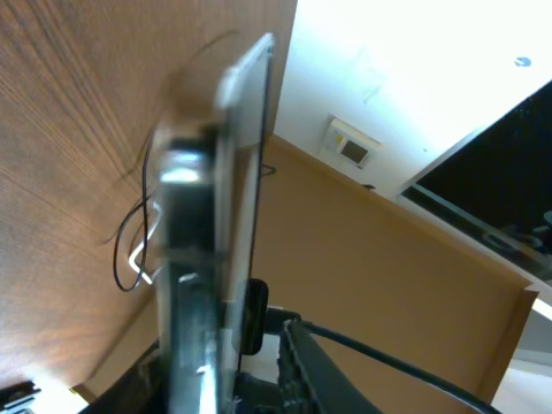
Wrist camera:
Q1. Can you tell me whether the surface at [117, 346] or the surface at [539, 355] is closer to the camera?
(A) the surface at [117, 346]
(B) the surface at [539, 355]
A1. (A) the surface at [117, 346]

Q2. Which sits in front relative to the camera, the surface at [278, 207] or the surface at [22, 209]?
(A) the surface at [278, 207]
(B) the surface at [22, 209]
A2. (B) the surface at [22, 209]

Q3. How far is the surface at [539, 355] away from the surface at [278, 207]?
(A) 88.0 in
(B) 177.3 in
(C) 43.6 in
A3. (C) 43.6 in

